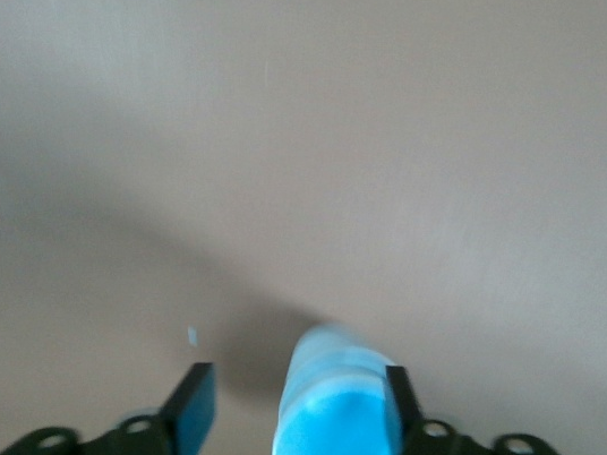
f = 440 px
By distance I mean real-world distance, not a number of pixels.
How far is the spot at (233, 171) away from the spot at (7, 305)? 0.181 m
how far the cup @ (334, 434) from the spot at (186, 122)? 0.220 m
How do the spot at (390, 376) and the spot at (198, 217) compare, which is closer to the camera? The spot at (390, 376)
